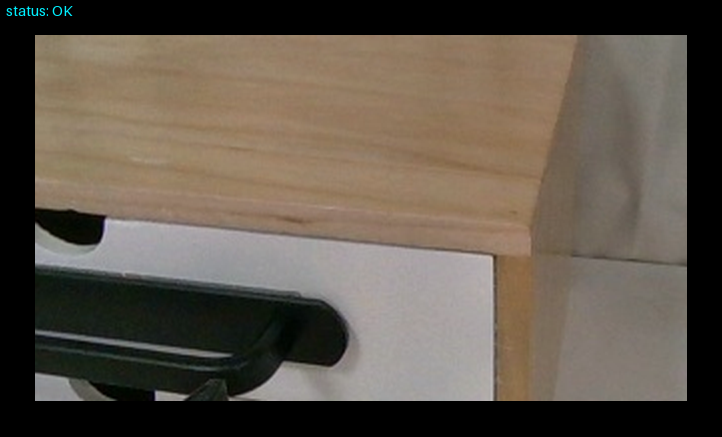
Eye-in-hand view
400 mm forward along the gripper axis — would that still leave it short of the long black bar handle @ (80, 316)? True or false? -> False.
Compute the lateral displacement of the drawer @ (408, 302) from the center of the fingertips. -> 32 mm left.
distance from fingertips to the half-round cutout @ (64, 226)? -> 261 mm.
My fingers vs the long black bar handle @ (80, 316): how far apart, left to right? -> 156 mm left.
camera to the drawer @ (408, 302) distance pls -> 274 mm.
